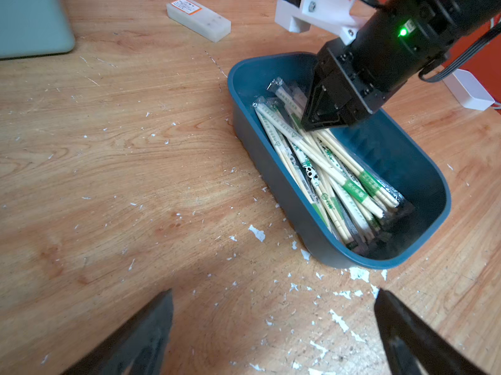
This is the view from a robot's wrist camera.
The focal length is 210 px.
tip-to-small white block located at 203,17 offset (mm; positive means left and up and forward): 115, 160, 371
